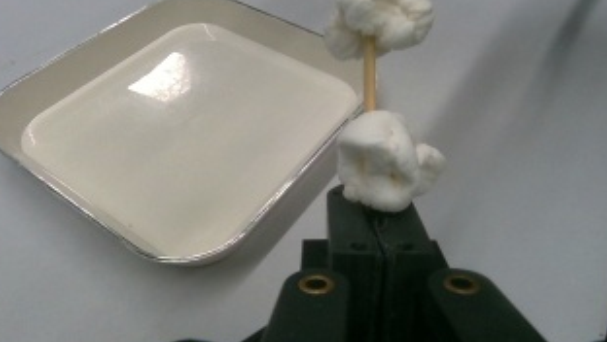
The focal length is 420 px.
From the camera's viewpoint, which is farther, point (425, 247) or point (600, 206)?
point (600, 206)

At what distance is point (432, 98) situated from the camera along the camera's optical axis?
0.768 ft

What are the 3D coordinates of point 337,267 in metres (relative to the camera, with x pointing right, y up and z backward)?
(0.007, -0.018, -0.080)

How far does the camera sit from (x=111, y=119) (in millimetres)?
223

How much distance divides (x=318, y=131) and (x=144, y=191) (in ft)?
0.29

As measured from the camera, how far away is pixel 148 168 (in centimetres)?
20.2

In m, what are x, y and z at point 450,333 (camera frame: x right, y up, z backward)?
(0.022, -0.024, -0.061)

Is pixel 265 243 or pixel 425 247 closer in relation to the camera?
pixel 425 247

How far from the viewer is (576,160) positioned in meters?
0.20

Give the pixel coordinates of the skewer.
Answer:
(370, 67)

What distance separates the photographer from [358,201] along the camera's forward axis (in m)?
0.10

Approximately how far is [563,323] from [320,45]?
0.18 m

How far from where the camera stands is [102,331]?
15.5cm

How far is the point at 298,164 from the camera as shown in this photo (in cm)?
20.3

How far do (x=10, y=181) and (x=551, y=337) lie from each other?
24.1 centimetres

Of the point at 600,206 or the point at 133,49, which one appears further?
the point at 133,49

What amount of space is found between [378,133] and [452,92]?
166 millimetres

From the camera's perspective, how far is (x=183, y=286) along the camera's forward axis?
0.17 m
